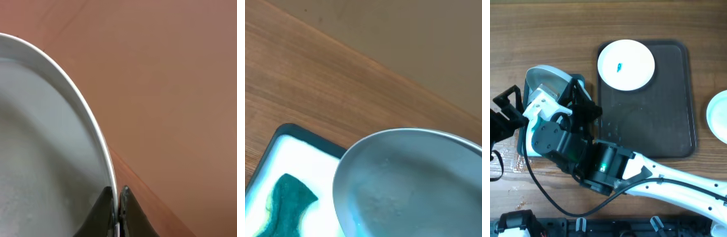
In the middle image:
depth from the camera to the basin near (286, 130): 0.458 metres.
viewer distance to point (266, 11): 0.581 metres.
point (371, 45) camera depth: 0.634 metres.
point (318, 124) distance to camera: 0.500 metres.
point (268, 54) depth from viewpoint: 0.527 metres.
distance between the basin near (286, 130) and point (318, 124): 0.063 metres.
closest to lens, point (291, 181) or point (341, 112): Point (291, 181).
